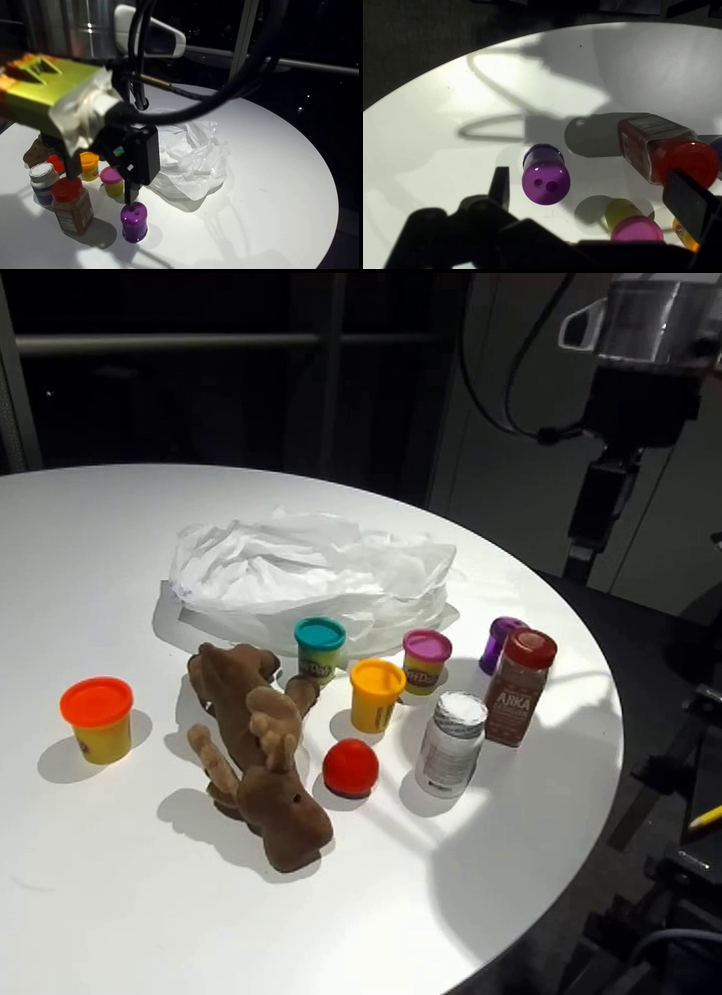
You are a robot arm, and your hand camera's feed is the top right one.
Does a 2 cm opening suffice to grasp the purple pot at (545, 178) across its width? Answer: no
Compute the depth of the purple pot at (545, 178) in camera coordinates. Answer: 250 mm
